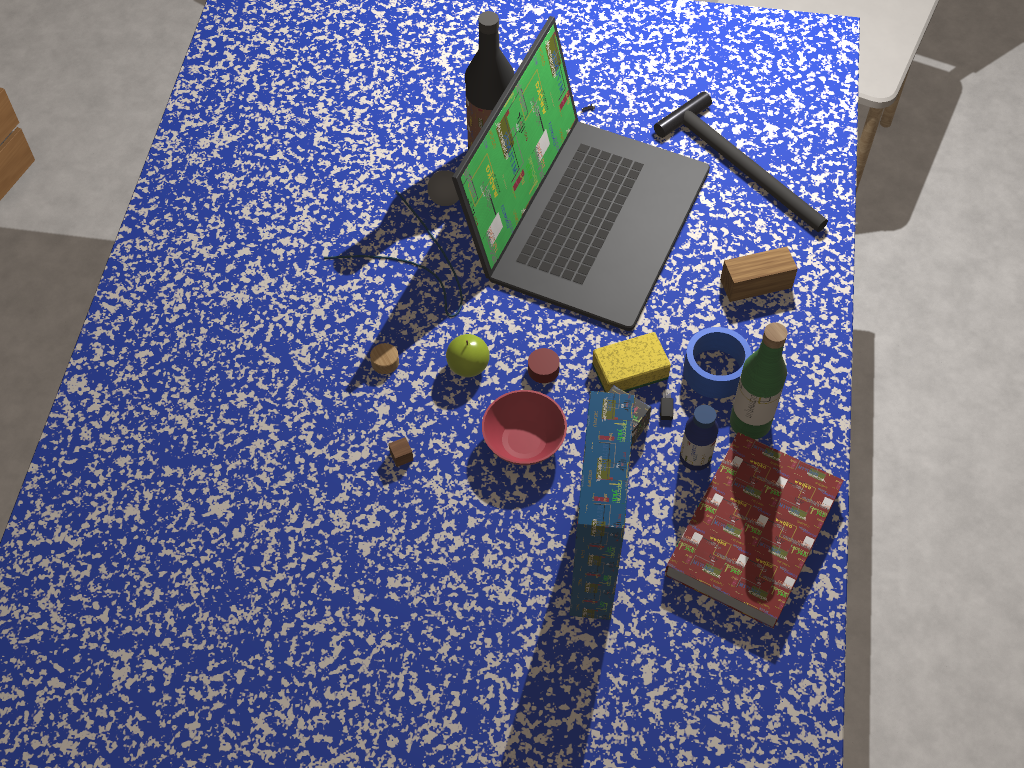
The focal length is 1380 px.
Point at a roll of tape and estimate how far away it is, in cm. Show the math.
Location: (719, 343)
Edges: (701, 394), (728, 329)
Span in the image = sqrt((728 - 701)^2 + (394 - 329)^2) = 70 px
Actual span ≈ 10.6 cm
Depth = focal length * actual span / span in the image = 1380 * 10.6 / 70 = 209.0 cm
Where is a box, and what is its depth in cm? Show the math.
Location: (602, 504)
Edges: (579, 503), (625, 507)
Span in the image = sqrt((625 - 579)^2 + (507 - 503)^2) = 46 px
Actual span ≈ 5.5 cm
Depth = focal length * actual span / span in the image = 1380 * 5.5 / 46 = 165.0 cm
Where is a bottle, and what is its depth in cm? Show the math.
Location: (760, 385)
Edges: (741, 373), (783, 386)
Span in the image = sqrt((783 - 741)^2 + (386 - 373)^2) = 44 px
Actual span ≈ 5.9 cm
Depth = focal length * actual span / span in the image = 1380 * 5.9 / 44 = 185.0 cm
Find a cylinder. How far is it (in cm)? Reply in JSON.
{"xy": [543, 365], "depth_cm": 202.2}
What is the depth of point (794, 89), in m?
2.344
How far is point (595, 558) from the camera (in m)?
1.678
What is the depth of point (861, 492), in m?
2.887
